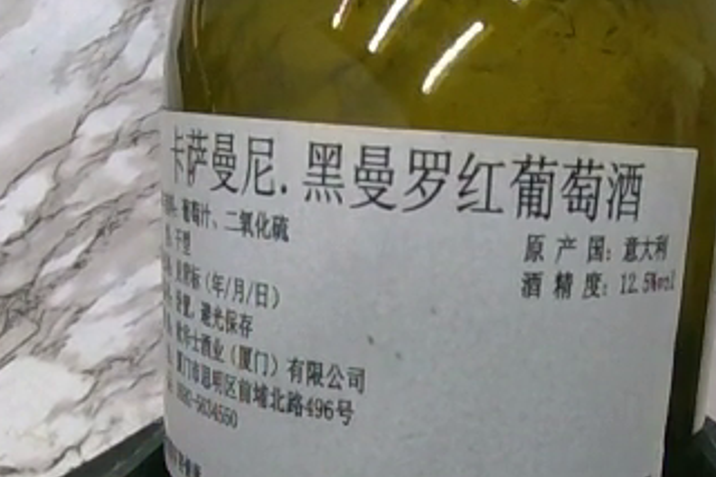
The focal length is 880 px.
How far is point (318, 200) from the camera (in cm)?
8.9
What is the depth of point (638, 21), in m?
0.10
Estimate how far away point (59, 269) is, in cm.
30.4
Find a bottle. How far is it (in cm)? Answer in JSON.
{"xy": [450, 113], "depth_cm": 8.8}
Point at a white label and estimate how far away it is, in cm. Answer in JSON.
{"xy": [419, 325], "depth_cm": 8.9}
